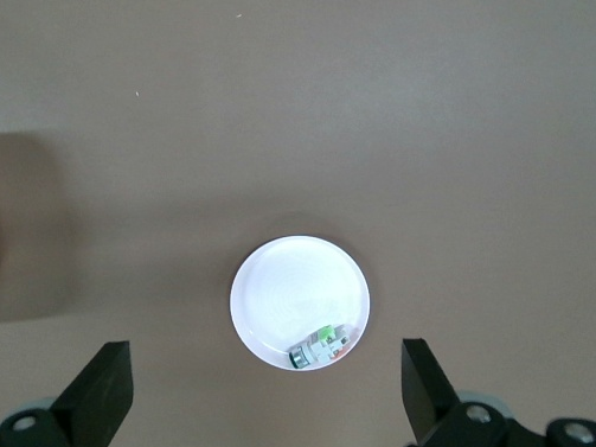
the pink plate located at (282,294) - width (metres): 0.186
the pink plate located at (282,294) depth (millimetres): 616
